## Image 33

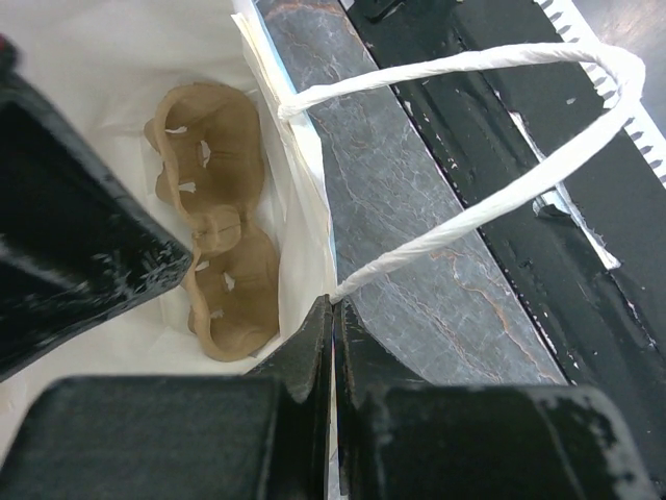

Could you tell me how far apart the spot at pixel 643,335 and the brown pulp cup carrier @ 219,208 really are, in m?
0.322
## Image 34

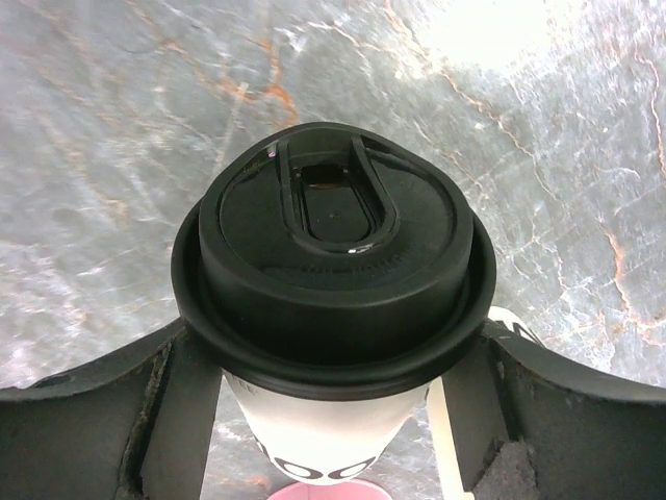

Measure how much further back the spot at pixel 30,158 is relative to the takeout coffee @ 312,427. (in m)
0.049
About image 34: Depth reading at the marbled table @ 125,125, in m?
0.154
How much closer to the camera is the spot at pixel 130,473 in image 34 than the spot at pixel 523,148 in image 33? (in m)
0.222
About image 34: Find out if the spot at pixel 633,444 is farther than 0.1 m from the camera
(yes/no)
No.
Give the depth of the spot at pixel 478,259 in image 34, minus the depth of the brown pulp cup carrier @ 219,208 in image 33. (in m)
-0.213
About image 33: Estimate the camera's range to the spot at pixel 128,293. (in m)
0.109
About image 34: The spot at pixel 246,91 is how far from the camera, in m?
0.151
